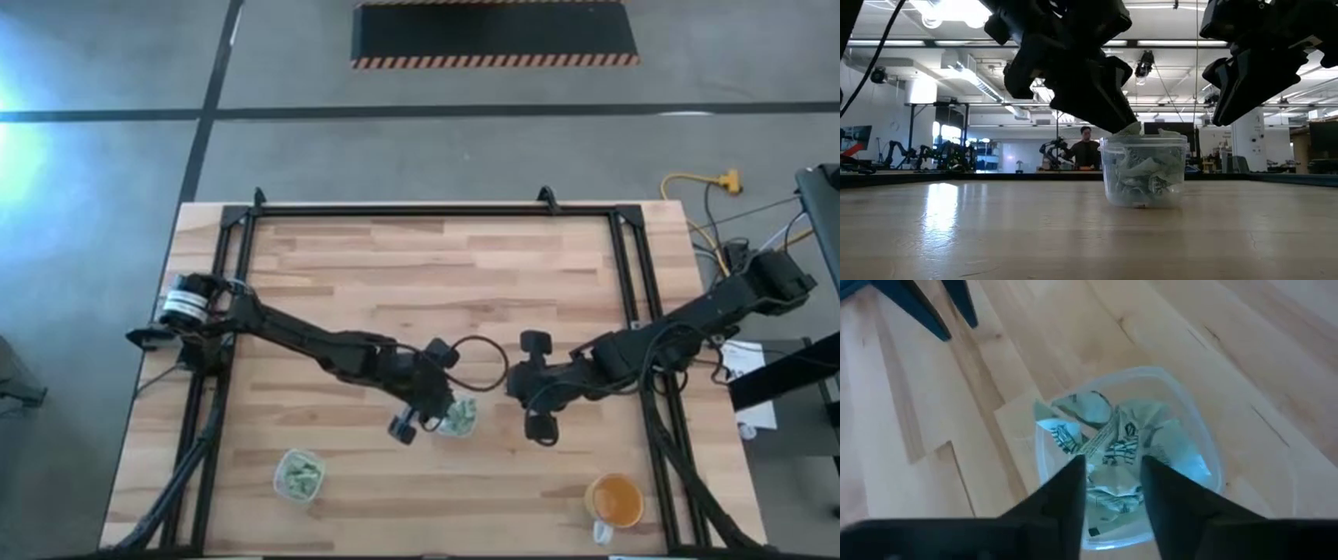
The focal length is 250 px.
[request] Would moving the gripper 0.056 m in its pointing direction leave it still before the crumpled wrapper at (1111, 439)? Write 1 for yes and 0 for no.
[reply] 0
